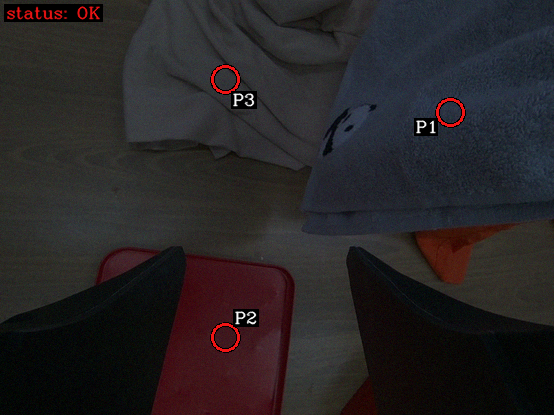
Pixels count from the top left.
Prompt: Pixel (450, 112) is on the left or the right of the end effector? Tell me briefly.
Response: Relative to my fingers, pixel (450, 112) is on my right.

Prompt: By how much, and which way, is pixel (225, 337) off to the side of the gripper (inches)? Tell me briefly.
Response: For the fingers to line up with pixel (225, 337), the hand should shift 1.8 in left.

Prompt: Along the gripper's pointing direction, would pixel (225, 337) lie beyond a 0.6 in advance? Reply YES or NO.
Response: YES

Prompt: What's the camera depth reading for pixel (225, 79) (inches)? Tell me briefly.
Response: The distance between the lens and pixel (225, 79) is 13.0 in.

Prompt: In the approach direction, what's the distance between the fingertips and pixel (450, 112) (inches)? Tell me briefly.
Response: Along the tool axis, pixel (450, 112) sits beyond the tool tip by 1.2 in.

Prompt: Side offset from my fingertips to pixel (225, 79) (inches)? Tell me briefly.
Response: In the left-right direction, pixel (225, 79) is displaced from the claw by 1.8 in left.

